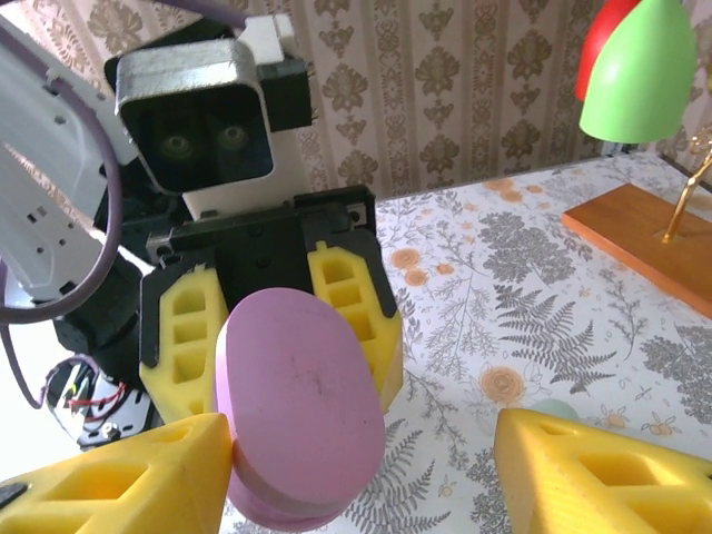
> need distance the lid near column 302, row 402 to the spot at pixel column 496, row 58
Report lengths in cm. Format: JSON
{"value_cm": 68.5}
> Using depth, how far is the spot at pixel column 185, row 145 from the spot at pixel column 33, row 386 (cm)? Format: JSON
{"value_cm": 53.1}
> As seen in the photo, which lies farther from the camera: the spot at pixel column 89, row 394 or the lid near column 302, row 402? Format: JSON
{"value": "spot at pixel column 89, row 394"}
> how far the spot at pixel column 208, row 43 from the spot at pixel column 89, row 394
Report lengths in cm. Format: JSON
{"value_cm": 48.2}
> Order the spot at pixel column 208, row 43 and the spot at pixel column 33, row 386 by distance to the camera: which is closest? Format: JSON
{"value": "spot at pixel column 208, row 43"}
> Camera distance of the spot at pixel column 308, row 228 (cm)? Format: JSON
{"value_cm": 16.7}
> How far is the spot at pixel column 592, row 209 away from the spot at pixel column 308, row 228 (cm)? Format: JSON
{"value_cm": 52.7}
> please estimate depth for the spot at pixel column 592, row 209
Report lengths in cm. Format: JSON
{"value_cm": 57.4}
